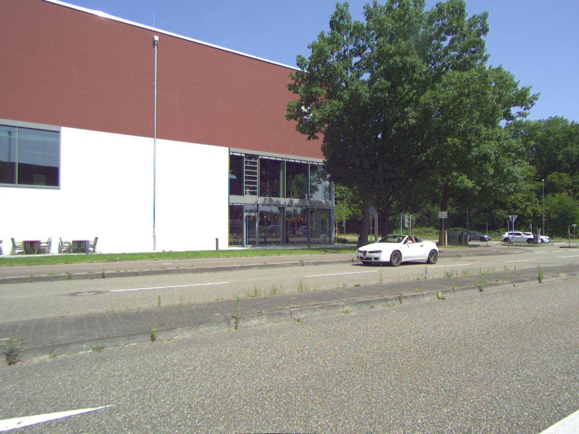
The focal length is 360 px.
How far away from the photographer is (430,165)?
23.2 m

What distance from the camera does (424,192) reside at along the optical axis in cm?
4357

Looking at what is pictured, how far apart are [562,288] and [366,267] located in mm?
6334

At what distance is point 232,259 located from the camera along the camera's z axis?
15.5 meters

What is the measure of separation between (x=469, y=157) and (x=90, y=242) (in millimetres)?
26064

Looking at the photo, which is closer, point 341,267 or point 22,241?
point 341,267

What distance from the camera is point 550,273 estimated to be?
993 cm

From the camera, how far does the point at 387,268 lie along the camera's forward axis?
12.7m

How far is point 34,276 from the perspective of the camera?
10.6 meters

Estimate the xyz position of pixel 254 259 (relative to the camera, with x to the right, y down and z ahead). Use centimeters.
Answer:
(-152, 177, 1542)

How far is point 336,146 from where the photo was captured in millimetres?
22509

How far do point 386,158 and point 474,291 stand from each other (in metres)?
16.1

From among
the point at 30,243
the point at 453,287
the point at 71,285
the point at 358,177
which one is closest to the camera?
the point at 453,287

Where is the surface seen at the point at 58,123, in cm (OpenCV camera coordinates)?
(-1369, -532, 2070)

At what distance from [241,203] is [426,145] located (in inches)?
530

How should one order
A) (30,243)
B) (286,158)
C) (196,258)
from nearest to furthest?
1. (196,258)
2. (30,243)
3. (286,158)

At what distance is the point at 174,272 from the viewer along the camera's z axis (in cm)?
1226

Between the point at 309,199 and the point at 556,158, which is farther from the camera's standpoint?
the point at 556,158

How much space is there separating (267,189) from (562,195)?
196ft

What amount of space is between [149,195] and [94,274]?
1263 centimetres

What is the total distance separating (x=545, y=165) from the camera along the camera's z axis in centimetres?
8109

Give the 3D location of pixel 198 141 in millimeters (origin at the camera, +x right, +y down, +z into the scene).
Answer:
(-6507, -5190, 25325)

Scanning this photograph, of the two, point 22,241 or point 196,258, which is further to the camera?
point 22,241
